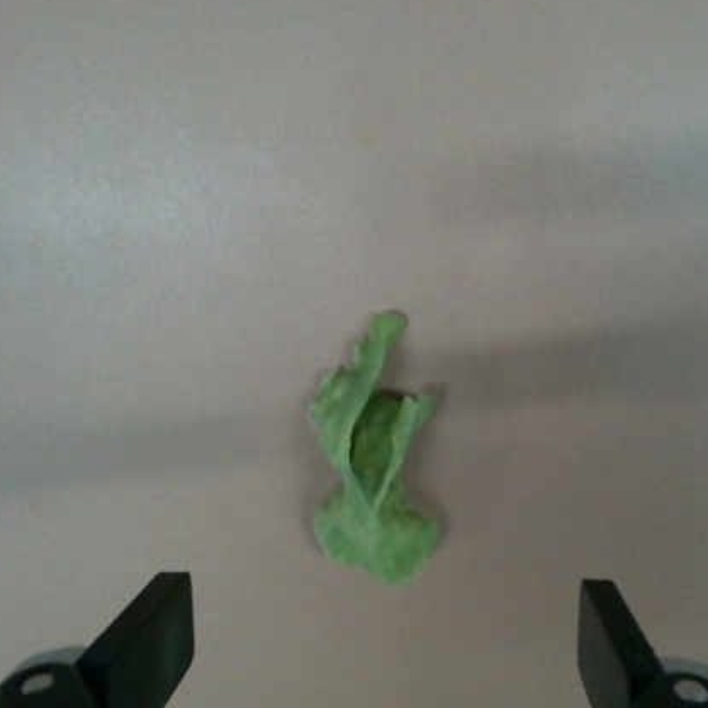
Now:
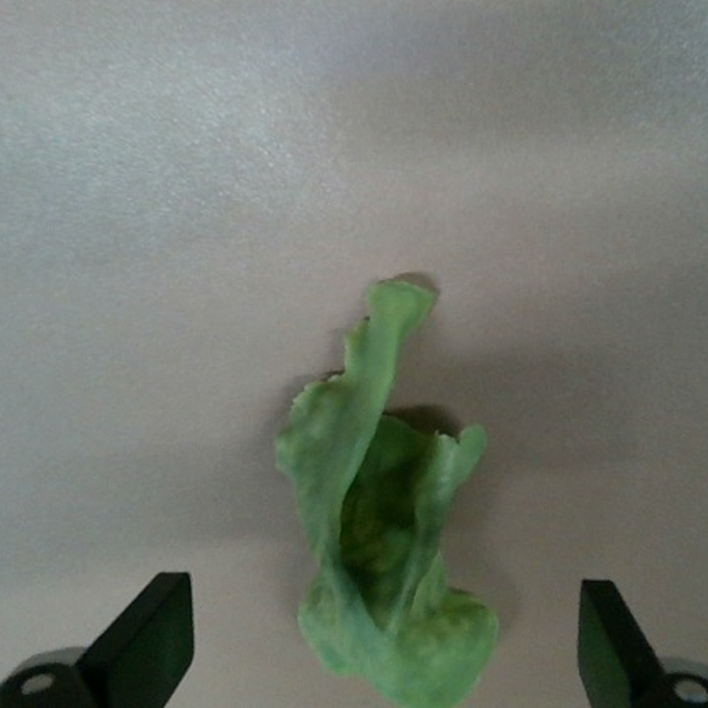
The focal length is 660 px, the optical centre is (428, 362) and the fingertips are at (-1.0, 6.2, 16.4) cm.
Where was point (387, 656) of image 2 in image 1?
[372, 524]
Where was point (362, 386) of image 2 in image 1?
[364, 370]
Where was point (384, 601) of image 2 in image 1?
[372, 490]
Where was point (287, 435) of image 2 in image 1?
[318, 399]
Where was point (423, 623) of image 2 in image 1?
[393, 513]
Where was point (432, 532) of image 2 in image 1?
[401, 452]
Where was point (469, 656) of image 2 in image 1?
[419, 538]
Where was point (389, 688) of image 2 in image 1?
[372, 549]
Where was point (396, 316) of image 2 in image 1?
[385, 333]
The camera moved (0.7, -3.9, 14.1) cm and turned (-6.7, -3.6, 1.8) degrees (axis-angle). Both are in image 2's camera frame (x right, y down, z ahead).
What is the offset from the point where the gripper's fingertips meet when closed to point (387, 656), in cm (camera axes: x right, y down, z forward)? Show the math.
In image 1: (372, 524)
Lens distortion: small
With the camera's turn undone = (372, 524) rotated by (6.7, 3.6, -1.8) degrees = (418, 445)
Shift in y = 445 − 656 = -211 px
Pixels from centre = 445 − 362 = 83 px
Depth = (focal length × move down − pixels from centre × move ahead) / shift = (660 × (-3.9) − 83 × 14.1) / (-211) = (-2574 − 1170.3) / (-211) = -3744.3 / (-211) = 17.7 cm
Right of the camera = (x − centre x) × depth / focal length = (387 − 428) × 17.7 / 660 = -1.1 cm
Down from the camera = (y − centre y) × depth / focal length = (656 − 362) × 17.7 / 660 = 7.9 cm
From the fingertips = (right, down, depth) − fingertips = (-1.1, 7.9, 17.7) − (-1.0, 6.2, 16.4) = (-0.1, 1.7, 1.3) cm
Between the fingers? no
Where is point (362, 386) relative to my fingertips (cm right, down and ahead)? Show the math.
In image 1: (364, 370)
Lens distortion: small
With the camera's turn undone = (364, 370) rotated by (6.7, 3.6, -1.8) degrees = (405, 294)
Shift in y = 294 − 386 = -92 px
Pixels from centre = 294 − 362 = -68 px
Depth = (focal length × move down − pixels from centre × move ahead) / shift = (660 × (-3.9) − (-68) × 14.1) / (-92) = (-2574 − (-958.8)) / (-92) = -1615.2 / (-92) = 17.6 cm
Right of the camera = (x − centre x) × depth / focal length = (362 − 428) × 17.6 / 660 = -1.8 cm
Down from the camera = (y − centre y) × depth / focal length = (386 − 362) × 17.6 / 660 = 0.6 cm
From the fingertips = (right, down, depth) − fingertips = (-1.8, 0.6, 17.6) − (-1.0, 6.2, 16.4) = (-0.8, -5.6, 1.2) cm
Between the fingers? no
